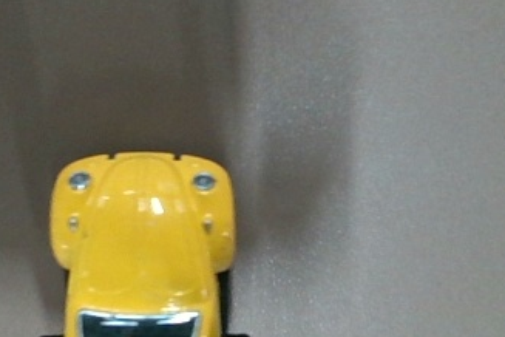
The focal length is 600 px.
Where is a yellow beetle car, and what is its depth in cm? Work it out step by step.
Position in the image: (142, 220)
Endpoints: (65, 330), (221, 330)
Size in the image = 221 - 65 = 156 px
Physical size ≈ 3.6 cm
Distance from the camera = focal length × physical size / size in the image = 600 × 3.6 / 156 = 13.8 cm
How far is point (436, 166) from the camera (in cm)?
15.6
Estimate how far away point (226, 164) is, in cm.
15.6
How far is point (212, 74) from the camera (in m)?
0.15
